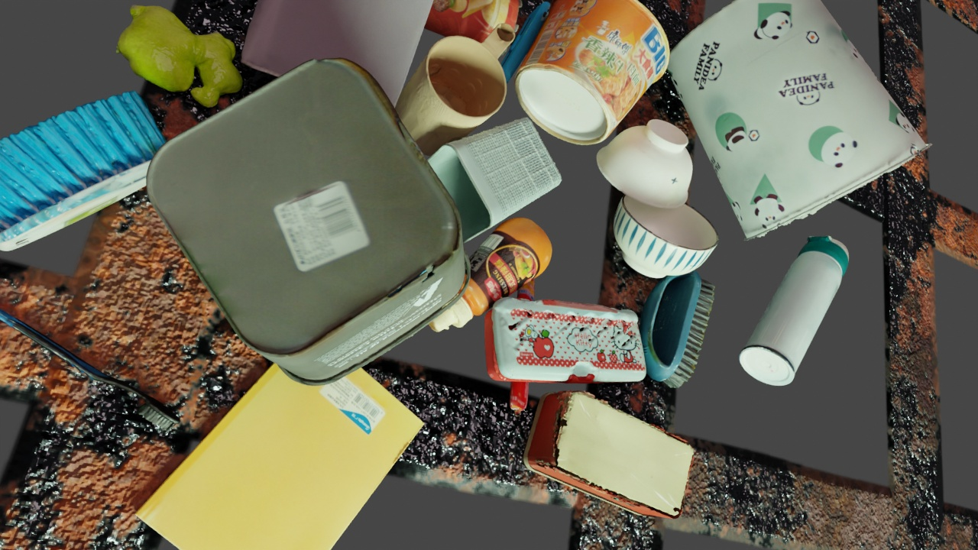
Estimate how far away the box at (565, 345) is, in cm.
72.2
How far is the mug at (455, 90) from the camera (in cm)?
70.9
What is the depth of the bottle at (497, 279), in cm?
70.4
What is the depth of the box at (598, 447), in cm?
71.6
